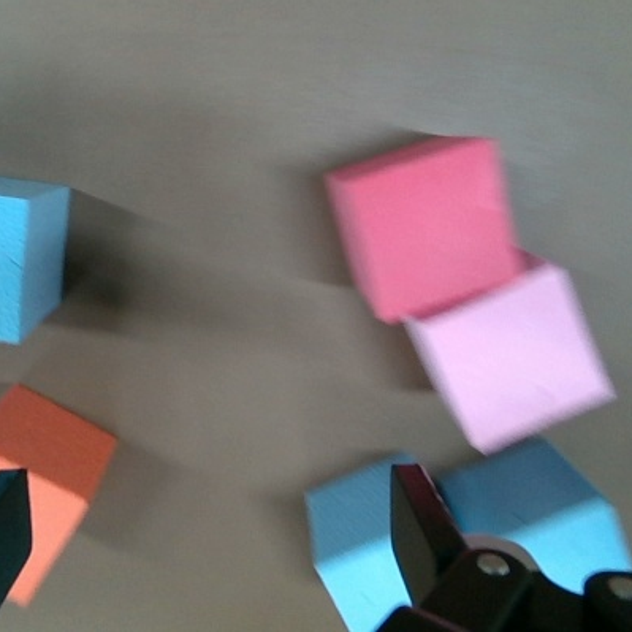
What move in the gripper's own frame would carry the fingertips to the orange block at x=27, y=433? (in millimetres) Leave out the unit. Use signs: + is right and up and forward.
[-93, -38, 120]
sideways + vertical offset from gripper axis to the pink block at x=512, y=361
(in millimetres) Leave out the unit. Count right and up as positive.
[120, 5]
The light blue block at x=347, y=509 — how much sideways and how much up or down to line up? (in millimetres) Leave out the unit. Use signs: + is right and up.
[59, -80]
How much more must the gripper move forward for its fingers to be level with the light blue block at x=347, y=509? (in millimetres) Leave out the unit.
126
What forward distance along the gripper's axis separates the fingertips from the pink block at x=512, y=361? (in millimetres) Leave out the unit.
90
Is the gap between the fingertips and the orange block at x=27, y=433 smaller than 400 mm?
yep
